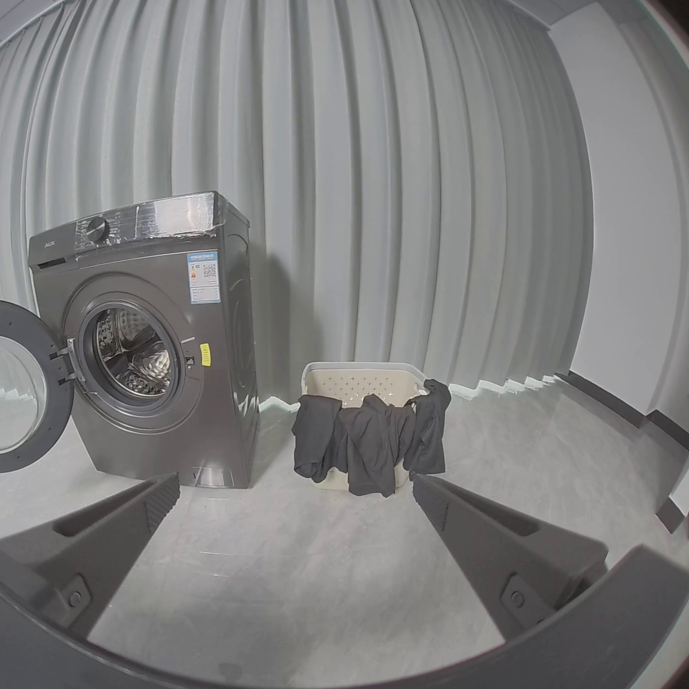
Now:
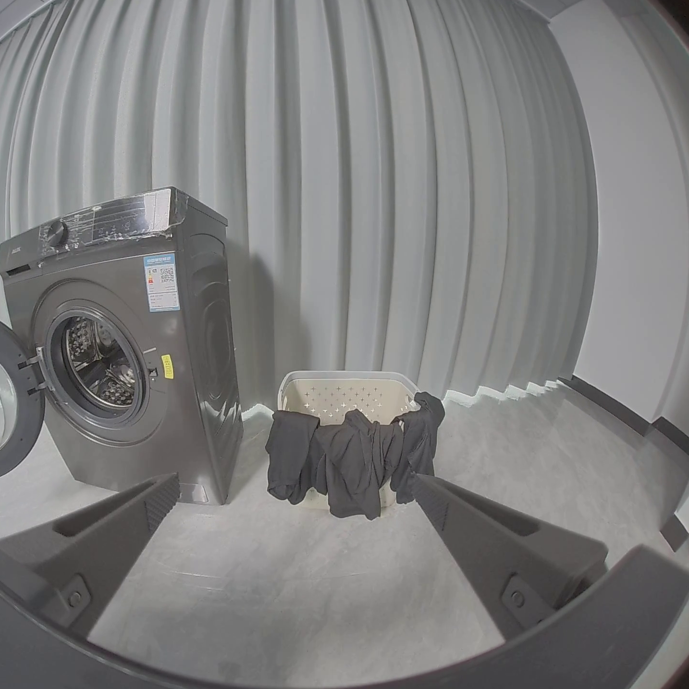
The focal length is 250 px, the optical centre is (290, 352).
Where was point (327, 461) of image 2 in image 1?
[349, 441]
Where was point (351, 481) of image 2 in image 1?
[369, 459]
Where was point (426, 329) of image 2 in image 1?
[430, 326]
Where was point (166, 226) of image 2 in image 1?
[211, 226]
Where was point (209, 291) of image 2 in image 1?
[239, 287]
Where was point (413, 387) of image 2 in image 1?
[422, 375]
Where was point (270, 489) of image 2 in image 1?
[296, 468]
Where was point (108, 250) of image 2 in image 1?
[151, 246]
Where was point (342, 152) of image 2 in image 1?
[354, 159]
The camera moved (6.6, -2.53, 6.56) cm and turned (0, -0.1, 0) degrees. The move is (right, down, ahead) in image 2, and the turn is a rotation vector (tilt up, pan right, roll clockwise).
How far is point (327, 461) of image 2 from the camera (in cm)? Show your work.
Match in image 1: (349, 441)
Lens distortion: too large to triangulate
Estimated depth ~ 54.6 cm
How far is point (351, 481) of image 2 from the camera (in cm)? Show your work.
Match in image 1: (369, 459)
Lens distortion: too large to triangulate
Estimated depth ~ 56.1 cm
